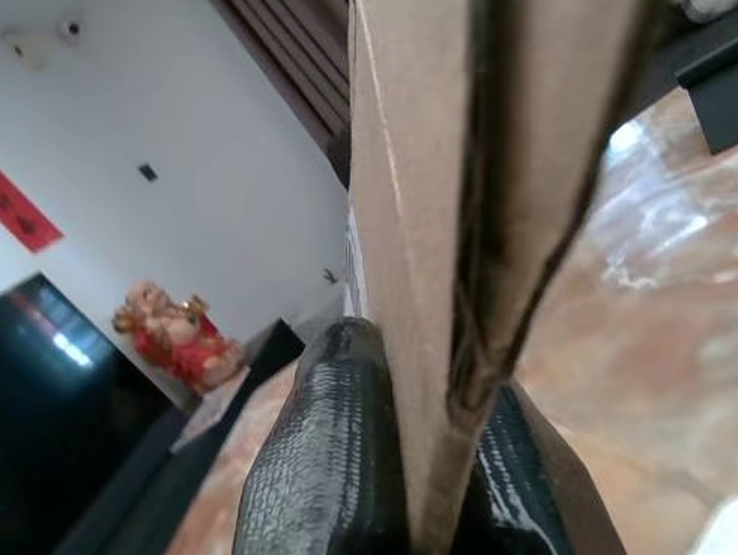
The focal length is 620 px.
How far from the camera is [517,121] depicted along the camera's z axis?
5.4 cm

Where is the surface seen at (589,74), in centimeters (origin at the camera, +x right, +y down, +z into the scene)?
(1.7, -1.5, 4.7)

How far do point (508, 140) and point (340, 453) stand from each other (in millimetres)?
34

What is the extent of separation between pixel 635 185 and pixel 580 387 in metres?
0.26

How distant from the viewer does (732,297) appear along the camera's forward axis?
352mm

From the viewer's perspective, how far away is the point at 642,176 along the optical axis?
564 millimetres

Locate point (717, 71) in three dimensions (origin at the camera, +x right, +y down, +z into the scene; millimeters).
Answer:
(286, -169, 514)

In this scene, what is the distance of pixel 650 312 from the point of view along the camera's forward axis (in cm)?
39.3

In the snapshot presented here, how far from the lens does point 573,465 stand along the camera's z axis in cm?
6.9

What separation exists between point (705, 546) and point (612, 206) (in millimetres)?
391

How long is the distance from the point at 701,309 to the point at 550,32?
36.1 centimetres

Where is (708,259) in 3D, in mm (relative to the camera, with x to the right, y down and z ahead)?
(216, -11, 397)

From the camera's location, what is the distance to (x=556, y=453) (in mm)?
68

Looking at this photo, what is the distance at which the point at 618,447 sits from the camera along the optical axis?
317 mm

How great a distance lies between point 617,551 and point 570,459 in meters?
0.01

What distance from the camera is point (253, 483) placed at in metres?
0.06

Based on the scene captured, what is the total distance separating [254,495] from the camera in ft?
0.20
